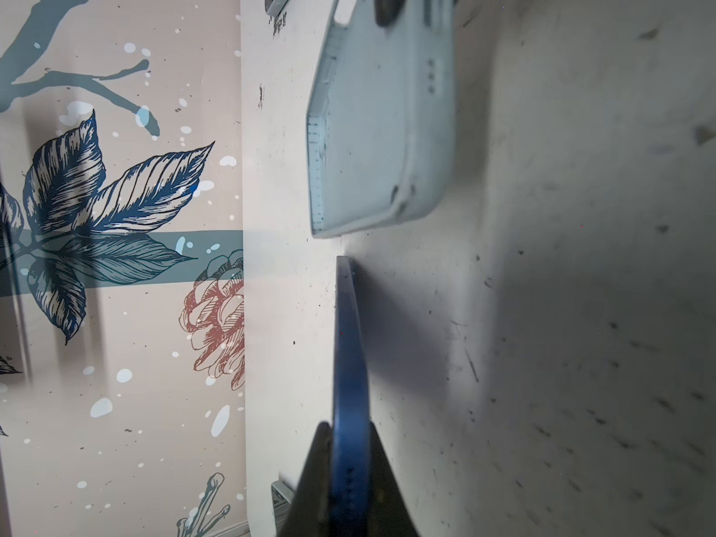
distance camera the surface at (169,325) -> It's roughly 20.9 inches from the lens.
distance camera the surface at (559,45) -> It's roughly 3.4 inches from the lens.
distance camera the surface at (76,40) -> It's roughly 15.6 inches from the lens.
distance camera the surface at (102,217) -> It's roughly 17.8 inches from the lens.
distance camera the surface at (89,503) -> It's roughly 20.7 inches from the lens.
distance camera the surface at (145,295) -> It's roughly 19.8 inches from the lens.
